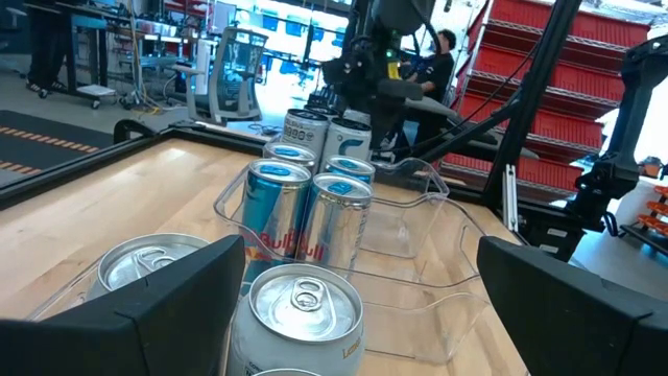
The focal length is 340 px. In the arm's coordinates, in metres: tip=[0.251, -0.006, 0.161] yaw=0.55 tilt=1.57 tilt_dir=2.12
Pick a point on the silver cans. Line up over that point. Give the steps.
Silver cans: at (303, 303)
Where the gripper would land: below the picture
Offset right in the picture ≈ -0.016 m
Offset up in the picture ≈ 0.039 m
Picture right, in the arm's axes = (cos(yaw), sin(yaw)) = (cos(0.55), sin(0.55)) = (0.853, 0.523)
Picture up, in the arm's axes = (-sin(yaw), cos(yaw)) = (-0.523, 0.853)
Move = offset right × picture right + offset up × picture up = -0.016 × (0.853, 0.523) + 0.039 × (-0.523, 0.853) = (-0.034, 0.025) m
Goal = tip + move = (0.251, -0.006) + (-0.034, 0.025) = (0.217, 0.019) m
Distance to move = √((-0.034)² + 0.025²) = 0.042 m
Lined up to begin with (within 0.02 m)? 0.042 ≥ 0.02, so no
